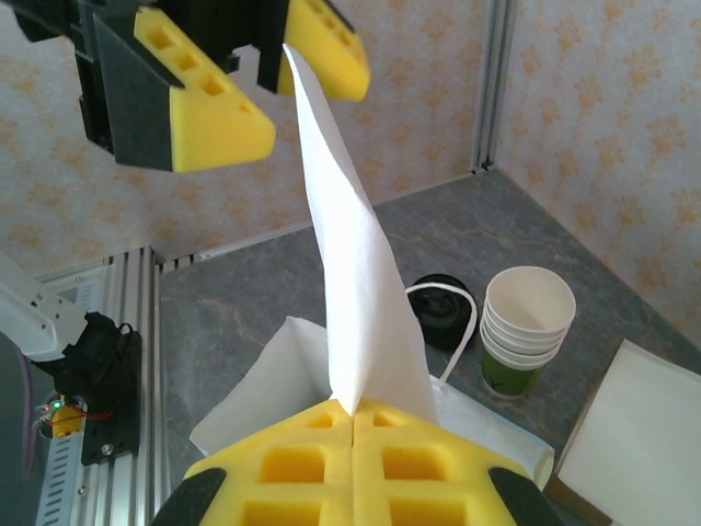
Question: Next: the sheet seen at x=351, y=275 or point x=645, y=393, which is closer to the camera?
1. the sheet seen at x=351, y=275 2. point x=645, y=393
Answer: 1

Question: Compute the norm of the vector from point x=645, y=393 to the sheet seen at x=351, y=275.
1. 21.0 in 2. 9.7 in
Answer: 1

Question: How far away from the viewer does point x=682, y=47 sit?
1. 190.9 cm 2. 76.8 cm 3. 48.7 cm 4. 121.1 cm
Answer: 3

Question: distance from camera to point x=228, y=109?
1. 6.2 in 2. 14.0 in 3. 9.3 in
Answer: 1

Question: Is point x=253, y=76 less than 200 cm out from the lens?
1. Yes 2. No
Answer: 1

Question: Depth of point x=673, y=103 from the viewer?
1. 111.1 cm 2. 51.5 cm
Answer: 2

